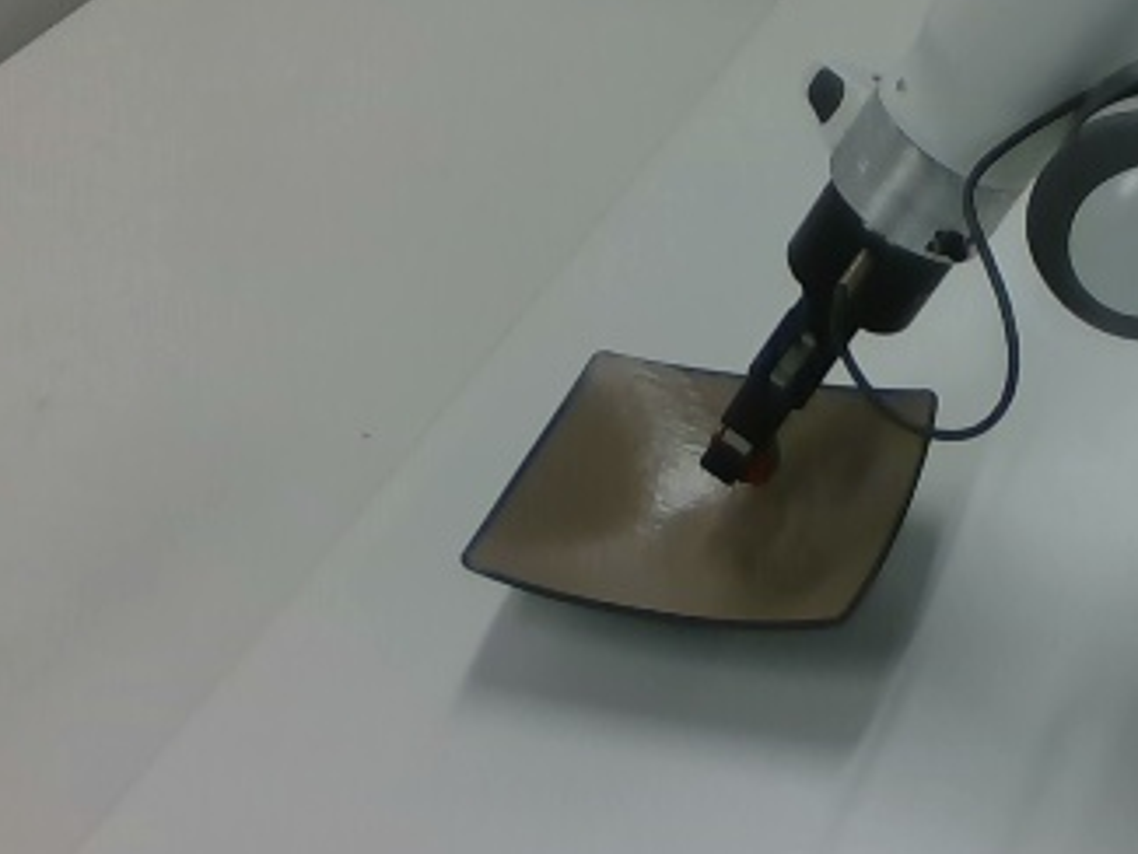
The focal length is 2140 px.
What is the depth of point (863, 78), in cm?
103.8
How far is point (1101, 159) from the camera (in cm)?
89.1
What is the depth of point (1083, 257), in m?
0.899
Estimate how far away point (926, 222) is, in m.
1.003
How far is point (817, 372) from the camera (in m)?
1.082
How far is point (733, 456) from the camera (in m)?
1.113
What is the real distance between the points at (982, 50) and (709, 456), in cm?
27.9
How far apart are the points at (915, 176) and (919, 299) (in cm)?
7.9
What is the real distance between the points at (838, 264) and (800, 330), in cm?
4.2
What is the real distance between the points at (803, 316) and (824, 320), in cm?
1.1
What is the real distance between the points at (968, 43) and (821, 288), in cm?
14.7
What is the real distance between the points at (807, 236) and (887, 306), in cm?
5.3
